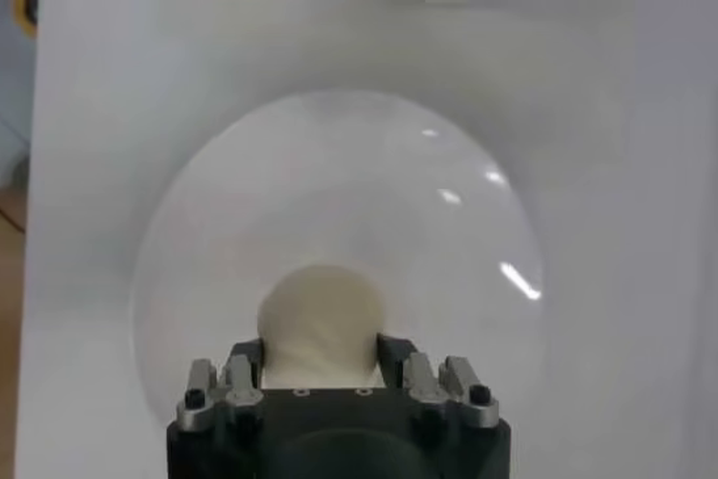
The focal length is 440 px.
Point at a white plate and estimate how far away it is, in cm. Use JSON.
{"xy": [194, 223], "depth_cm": 29.3}
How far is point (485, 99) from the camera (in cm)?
36.0
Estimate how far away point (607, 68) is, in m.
0.386
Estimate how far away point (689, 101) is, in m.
0.408
